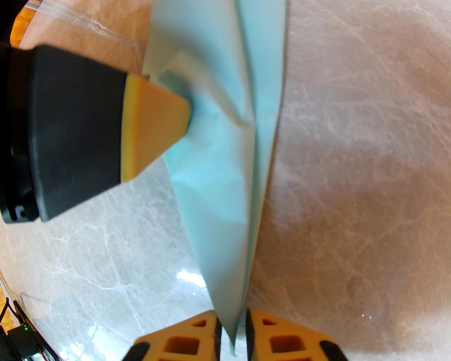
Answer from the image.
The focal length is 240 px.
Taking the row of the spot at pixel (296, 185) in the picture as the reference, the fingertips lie below it.
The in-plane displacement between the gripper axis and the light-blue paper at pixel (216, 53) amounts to 0.01 meters left and 0.10 meters up.
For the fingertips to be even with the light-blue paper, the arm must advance 0.05 meters.
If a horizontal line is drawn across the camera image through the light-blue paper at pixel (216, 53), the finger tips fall below it.
